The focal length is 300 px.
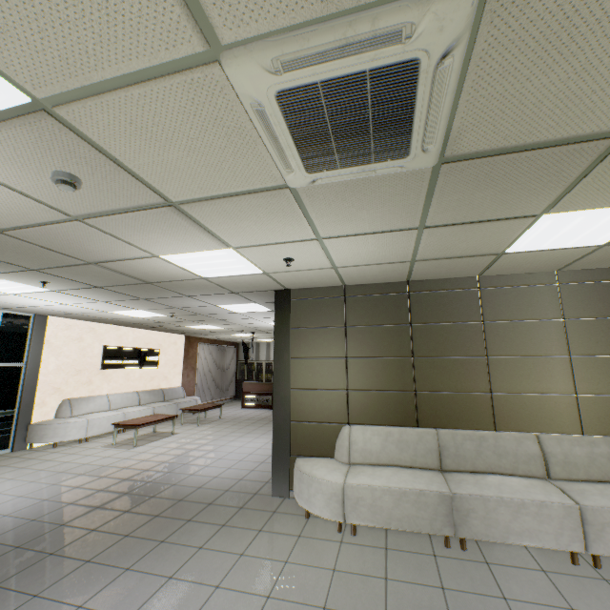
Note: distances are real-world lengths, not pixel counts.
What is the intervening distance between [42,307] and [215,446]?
514cm

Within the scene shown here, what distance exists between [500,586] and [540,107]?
12.6 ft

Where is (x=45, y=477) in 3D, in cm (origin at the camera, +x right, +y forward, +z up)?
(-474, 557, -314)

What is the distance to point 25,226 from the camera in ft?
9.53

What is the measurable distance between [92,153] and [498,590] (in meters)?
4.73

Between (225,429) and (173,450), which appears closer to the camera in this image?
(173,450)

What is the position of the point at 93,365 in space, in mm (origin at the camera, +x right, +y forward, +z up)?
(-6424, 9281, -1842)

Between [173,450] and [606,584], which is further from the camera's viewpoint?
[173,450]

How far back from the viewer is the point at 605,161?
1.98m

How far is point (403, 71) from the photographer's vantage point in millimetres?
1303

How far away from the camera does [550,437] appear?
3.91 meters

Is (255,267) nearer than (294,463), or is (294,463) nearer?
(255,267)

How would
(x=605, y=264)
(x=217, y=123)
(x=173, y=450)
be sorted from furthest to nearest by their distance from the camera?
(x=173, y=450) > (x=605, y=264) > (x=217, y=123)

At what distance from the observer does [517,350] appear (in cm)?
428

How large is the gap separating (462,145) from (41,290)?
6598 mm

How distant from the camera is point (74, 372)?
8.70m

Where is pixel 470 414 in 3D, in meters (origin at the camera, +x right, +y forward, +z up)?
(2.32, 4.28, -1.53)

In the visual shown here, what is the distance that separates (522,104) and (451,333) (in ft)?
11.4

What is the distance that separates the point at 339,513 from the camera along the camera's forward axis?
3686 millimetres

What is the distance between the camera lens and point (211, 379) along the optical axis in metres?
15.2

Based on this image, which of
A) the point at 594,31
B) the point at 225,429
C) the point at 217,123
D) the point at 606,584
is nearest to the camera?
the point at 594,31

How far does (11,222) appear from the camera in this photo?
2.80 metres

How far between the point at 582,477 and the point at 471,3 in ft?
16.0
